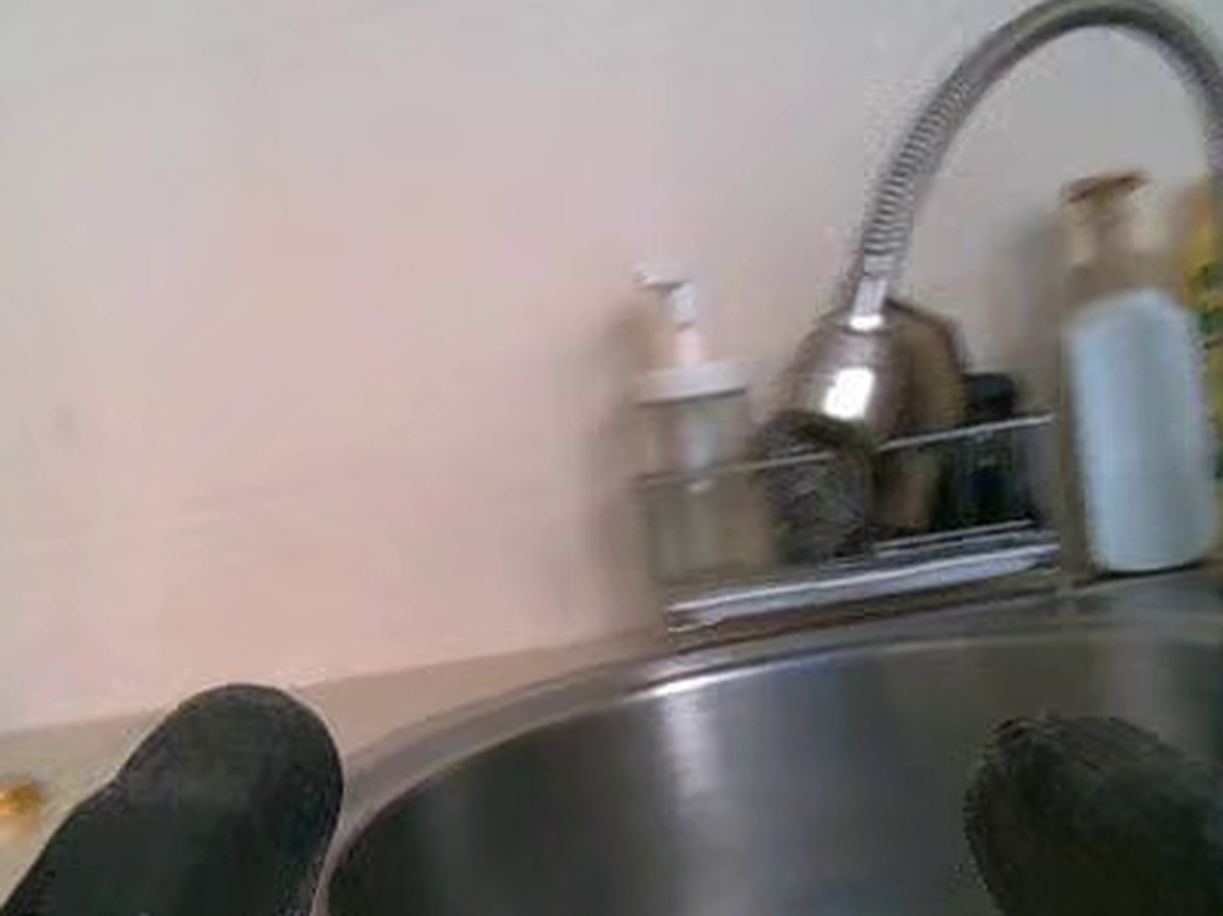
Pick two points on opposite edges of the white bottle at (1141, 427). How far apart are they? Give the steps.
Actual span ≈ 19.3 cm
Edge pixels: (1114, 179), (1157, 569)
Span in pixels = √((1157 - 1114)² + (569 - 179)²) = 392 px
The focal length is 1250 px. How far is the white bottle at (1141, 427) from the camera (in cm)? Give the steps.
Distance = focal length · actual span / span in pixels = 1250 · 19.3 / 392 = 61.5 cm
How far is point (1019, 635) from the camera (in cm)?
58.7
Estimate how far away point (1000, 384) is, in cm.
64.0
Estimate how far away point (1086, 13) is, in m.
0.483
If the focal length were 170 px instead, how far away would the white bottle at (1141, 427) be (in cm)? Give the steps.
Distance = focal length · actual span / span in pixels = 170 · 19.3 / 392 = 8.4 cm
